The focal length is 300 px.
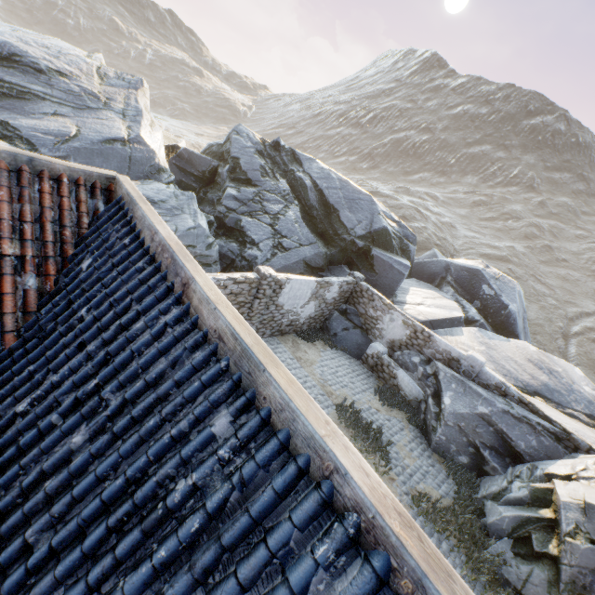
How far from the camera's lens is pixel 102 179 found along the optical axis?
417 centimetres

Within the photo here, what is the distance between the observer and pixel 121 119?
1521cm

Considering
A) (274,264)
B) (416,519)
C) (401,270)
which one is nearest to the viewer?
(416,519)

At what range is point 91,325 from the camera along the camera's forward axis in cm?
298

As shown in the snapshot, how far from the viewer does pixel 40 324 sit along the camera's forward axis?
3.24 metres

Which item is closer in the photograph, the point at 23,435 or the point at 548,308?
the point at 23,435

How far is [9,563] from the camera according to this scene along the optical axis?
6.52 ft

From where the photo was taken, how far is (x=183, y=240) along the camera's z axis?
12.3 meters

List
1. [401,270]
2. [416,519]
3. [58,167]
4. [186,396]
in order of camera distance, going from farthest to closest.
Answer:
[401,270], [416,519], [58,167], [186,396]

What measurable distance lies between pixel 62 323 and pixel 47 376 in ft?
2.01

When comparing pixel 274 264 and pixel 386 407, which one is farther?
pixel 274 264

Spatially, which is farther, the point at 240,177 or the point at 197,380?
the point at 240,177

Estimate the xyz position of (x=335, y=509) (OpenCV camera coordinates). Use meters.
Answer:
(0.20, 1.11, 1.55)

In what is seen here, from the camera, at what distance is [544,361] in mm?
15867

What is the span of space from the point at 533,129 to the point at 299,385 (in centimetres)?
10023

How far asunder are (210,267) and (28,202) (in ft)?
34.0

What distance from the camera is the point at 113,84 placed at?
16719 mm

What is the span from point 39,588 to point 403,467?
33.7 feet

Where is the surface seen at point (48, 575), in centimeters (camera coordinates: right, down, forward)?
(-154, 172, 184)

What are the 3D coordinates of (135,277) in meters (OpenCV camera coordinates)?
(-1.73, -0.21, 3.17)

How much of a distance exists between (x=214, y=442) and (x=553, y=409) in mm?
16293

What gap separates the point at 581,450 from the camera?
1005 cm

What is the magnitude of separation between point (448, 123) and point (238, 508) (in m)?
97.0
